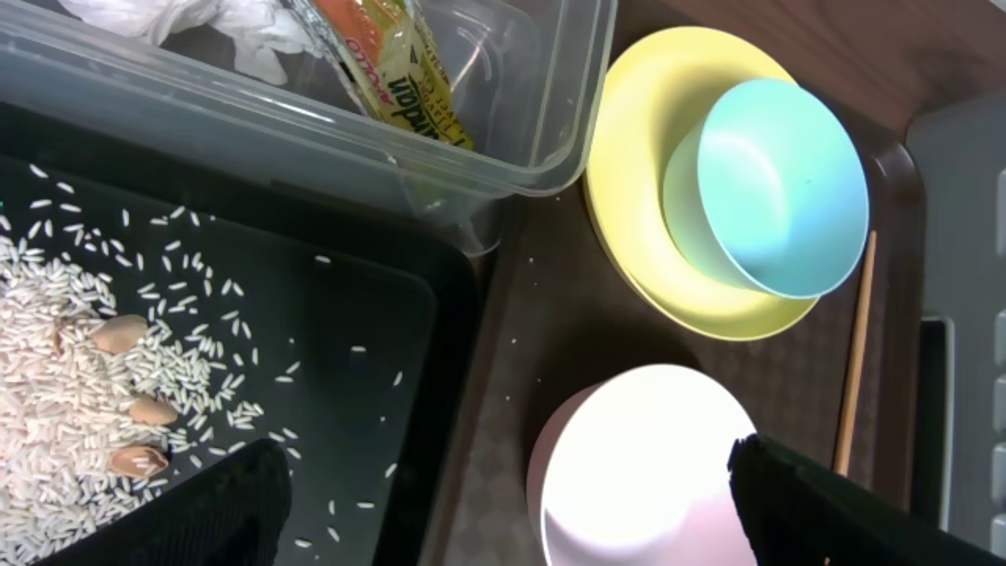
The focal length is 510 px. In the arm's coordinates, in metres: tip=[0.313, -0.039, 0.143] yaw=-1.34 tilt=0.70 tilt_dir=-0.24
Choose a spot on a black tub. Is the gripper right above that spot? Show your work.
Black tub: pixel (362, 346)
Going straight down, the gripper lands at: (386, 405)
Offset right in the image ≈ -0.012 m
Offset up in the image ≈ 0.025 m
Image right, in the arm's axes = (cos(yaw), sin(yaw)) = (cos(-1.34), sin(-1.34)) = (0.229, -0.973)
Image up, in the arm's axes = (-sin(yaw), cos(yaw)) = (0.973, 0.229)
Move = offset right × image right + offset up × image up = -0.012 × (0.229, -0.973) + 0.025 × (0.973, 0.229) = (0.022, 0.017) m
Target = tip + move = (0.313, -0.039) + (0.022, 0.017) = (0.335, -0.022) m
Distance to move = √(0.022² + 0.017²) = 0.028 m
Lined up (within 0.02 m)? 0.028 ≥ 0.02, so no
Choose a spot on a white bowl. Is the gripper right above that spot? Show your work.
White bowl: pixel (645, 456)
Going straight down, the gripper lands at: (386, 405)
Offset right in the image ≈ 0.134 m
Offset up in the image ≈ -0.028 m
Image right, in the arm's axes = (cos(yaw), sin(yaw)) = (cos(-1.34), sin(-1.34)) = (0.229, -0.973)
Image up, in the arm's axes = (-sin(yaw), cos(yaw)) = (0.973, 0.229)
Move = offset right × image right + offset up × image up = 0.134 × (0.229, -0.973) + (-0.028) × (0.973, 0.229) = (0.003, -0.137) m
Target = tip + move = (0.313, -0.039) + (0.003, -0.137) = (0.316, -0.176) m
Distance to move = √(0.003² + (-0.137)²) = 0.137 m
Lined up (within 0.02 m)? 0.137 ≥ 0.02, so no
